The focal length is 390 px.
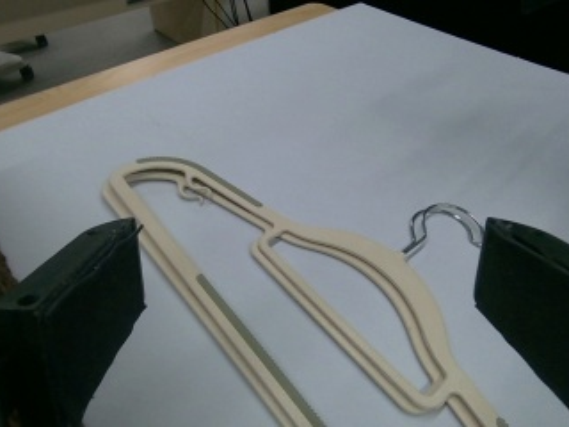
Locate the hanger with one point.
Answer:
(198, 283)

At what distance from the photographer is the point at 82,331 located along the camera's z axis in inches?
2.69

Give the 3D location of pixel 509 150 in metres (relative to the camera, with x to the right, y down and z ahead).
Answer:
(0.219, -0.062, 0.384)

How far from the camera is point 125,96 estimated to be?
16.95 inches

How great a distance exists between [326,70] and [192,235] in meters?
0.301

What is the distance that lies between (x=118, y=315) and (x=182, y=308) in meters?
0.178

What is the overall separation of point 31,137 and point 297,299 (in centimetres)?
31.4

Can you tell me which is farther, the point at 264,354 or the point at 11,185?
the point at 11,185

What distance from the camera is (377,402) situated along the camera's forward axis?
21.7 centimetres

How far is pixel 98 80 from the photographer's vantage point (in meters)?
0.490

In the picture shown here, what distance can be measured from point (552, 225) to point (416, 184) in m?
0.108

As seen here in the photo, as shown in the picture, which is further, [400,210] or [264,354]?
[400,210]

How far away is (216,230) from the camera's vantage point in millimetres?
300

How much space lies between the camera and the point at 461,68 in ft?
1.639

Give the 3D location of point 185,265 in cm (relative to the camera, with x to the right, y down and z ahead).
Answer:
(-7.1, 3.8, 27.4)

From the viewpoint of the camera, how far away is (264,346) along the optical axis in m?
0.238

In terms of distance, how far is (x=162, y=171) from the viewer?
0.338 metres

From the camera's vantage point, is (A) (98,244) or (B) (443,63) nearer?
(A) (98,244)
